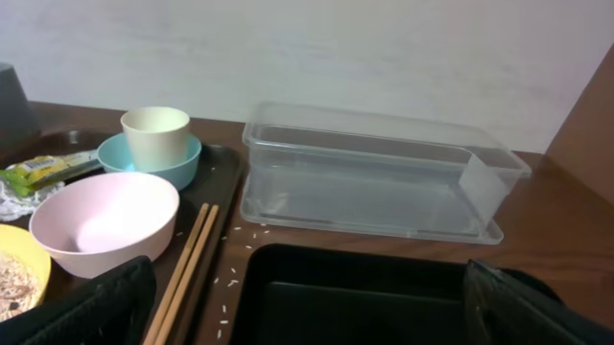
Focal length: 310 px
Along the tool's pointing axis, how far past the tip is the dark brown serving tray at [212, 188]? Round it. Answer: Close to 29 cm.
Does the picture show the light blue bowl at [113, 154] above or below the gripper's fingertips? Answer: The light blue bowl at [113, 154] appears above the gripper's fingertips in the picture.
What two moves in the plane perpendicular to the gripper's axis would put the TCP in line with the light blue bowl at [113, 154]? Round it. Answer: The in-plane displacement from the gripper axis to the light blue bowl at [113, 154] amounts to 24 cm left and 7 cm down.
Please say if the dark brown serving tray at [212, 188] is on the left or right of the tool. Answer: Left for the dark brown serving tray at [212, 188].
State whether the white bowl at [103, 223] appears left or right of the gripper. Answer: Going by the photo, left.
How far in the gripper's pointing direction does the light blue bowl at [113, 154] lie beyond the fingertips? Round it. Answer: About 28 cm, forward only.
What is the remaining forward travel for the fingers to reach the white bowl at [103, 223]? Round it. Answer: Approx. 19 cm.
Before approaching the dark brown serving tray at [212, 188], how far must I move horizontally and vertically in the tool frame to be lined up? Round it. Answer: It's 12 cm left and 12 cm down in the gripper's frame.
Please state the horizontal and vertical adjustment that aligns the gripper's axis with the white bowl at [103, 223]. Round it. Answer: To center the white bowl at [103, 223] on the tool axis, the gripper moves 21 cm left and 11 cm down.
